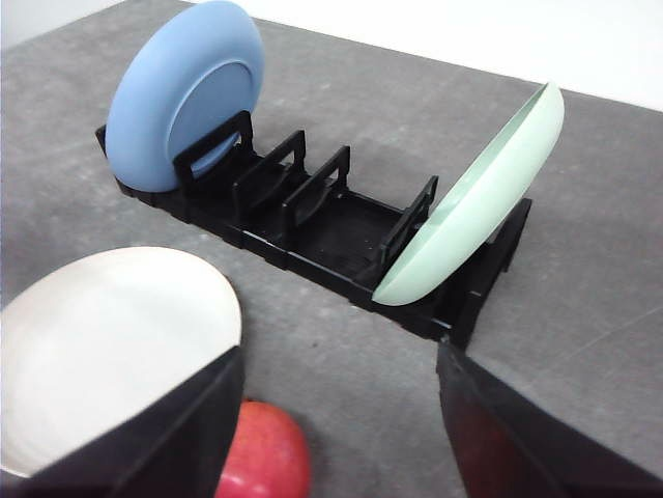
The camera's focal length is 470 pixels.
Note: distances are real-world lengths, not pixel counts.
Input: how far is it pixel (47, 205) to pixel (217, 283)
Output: Looks like 24.6 cm.
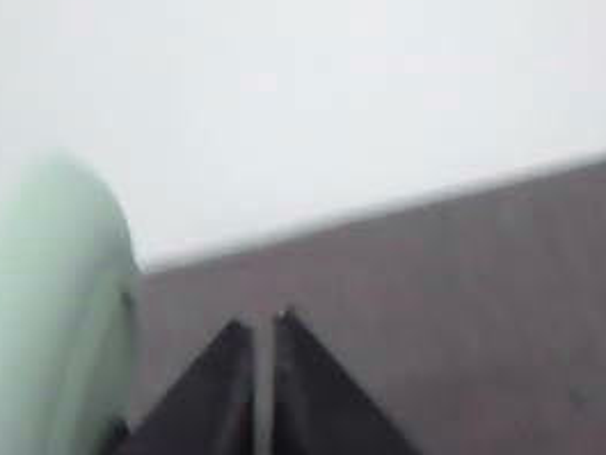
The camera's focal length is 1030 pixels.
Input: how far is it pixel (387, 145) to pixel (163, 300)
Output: Looks like 19.8 cm.
